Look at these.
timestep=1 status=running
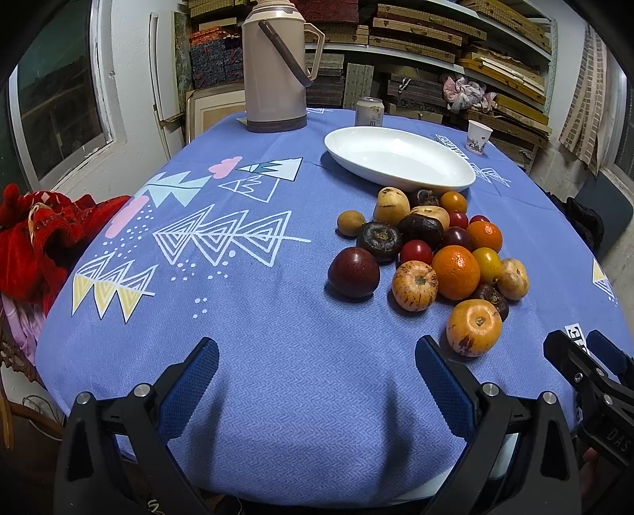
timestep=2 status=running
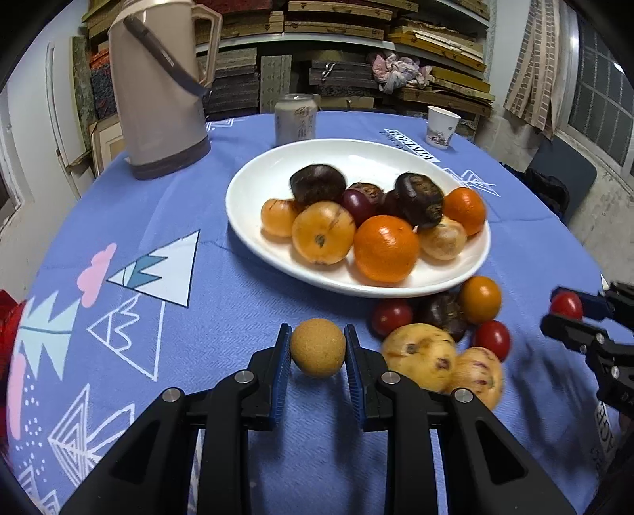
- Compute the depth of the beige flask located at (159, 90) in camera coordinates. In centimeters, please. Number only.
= 22.0
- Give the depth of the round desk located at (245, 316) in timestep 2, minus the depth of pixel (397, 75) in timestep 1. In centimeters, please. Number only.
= -89.4
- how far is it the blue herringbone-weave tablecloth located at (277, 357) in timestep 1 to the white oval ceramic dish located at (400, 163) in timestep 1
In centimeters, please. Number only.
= 37.3
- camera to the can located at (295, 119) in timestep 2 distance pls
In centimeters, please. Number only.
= 30.7
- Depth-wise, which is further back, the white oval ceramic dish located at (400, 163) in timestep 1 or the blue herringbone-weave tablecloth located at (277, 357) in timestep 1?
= white oval ceramic dish
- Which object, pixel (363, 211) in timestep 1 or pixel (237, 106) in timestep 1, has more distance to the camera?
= pixel (237, 106) in timestep 1
